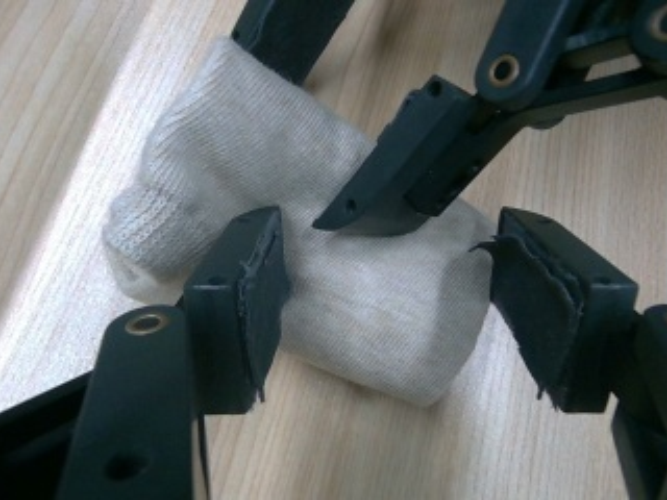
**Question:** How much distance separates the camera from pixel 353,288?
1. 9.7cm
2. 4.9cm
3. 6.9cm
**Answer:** 1. 9.7cm

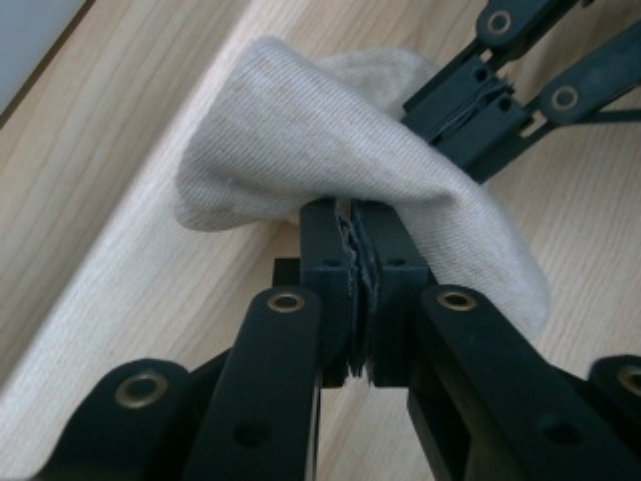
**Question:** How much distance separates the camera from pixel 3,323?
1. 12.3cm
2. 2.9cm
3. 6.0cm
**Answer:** 1. 12.3cm

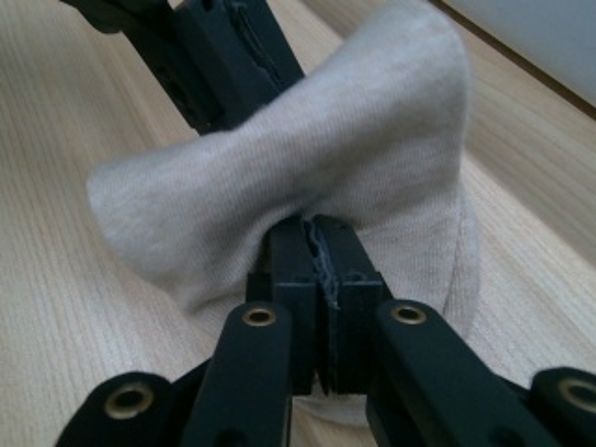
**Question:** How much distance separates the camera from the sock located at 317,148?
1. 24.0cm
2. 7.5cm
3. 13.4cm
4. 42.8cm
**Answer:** 2. 7.5cm

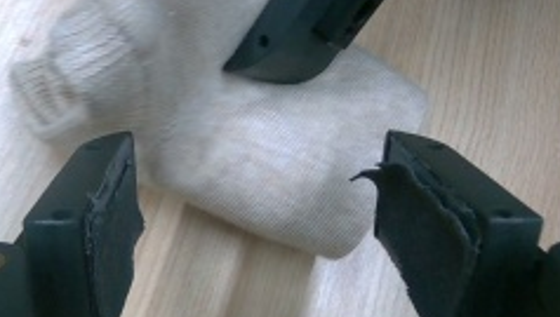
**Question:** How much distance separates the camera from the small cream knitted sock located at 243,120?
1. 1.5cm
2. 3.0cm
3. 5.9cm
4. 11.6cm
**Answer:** 4. 11.6cm

